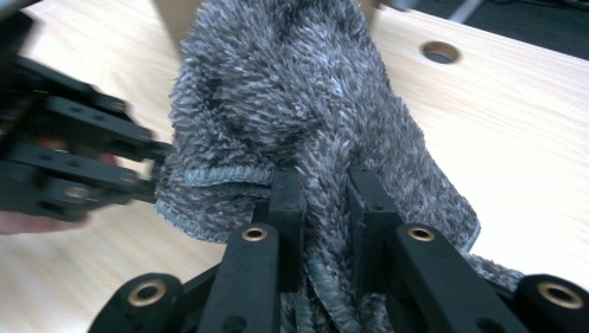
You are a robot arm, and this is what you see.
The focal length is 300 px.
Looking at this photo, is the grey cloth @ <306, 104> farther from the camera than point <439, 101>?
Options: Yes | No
No
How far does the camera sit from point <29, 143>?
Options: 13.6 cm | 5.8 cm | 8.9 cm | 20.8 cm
13.6 cm
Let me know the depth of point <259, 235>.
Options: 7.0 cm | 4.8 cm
7.0 cm
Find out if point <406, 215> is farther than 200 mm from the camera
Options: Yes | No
No
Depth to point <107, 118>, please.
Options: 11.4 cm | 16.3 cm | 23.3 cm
16.3 cm
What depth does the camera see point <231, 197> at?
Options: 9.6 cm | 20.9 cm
9.6 cm
